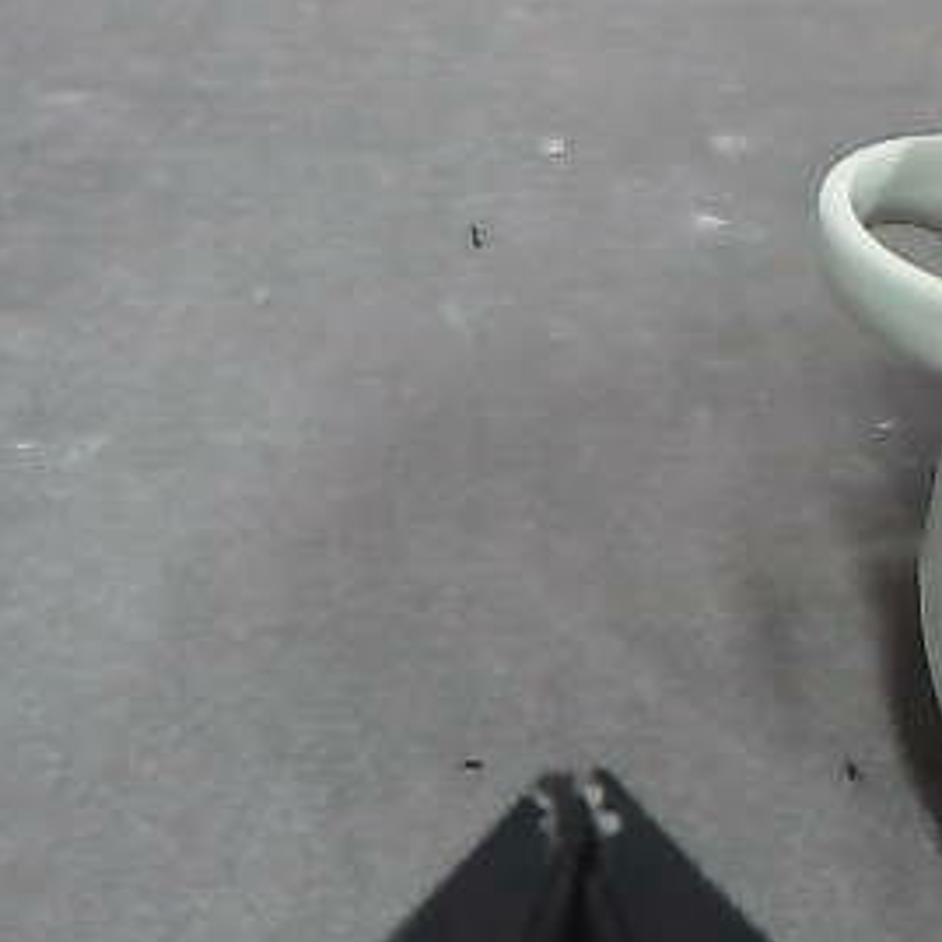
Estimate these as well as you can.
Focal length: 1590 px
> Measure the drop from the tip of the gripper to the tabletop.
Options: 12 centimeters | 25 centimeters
12 centimeters
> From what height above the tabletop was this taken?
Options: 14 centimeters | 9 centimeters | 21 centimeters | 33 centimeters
21 centimeters
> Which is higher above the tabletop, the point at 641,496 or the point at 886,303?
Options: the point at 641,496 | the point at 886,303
the point at 886,303
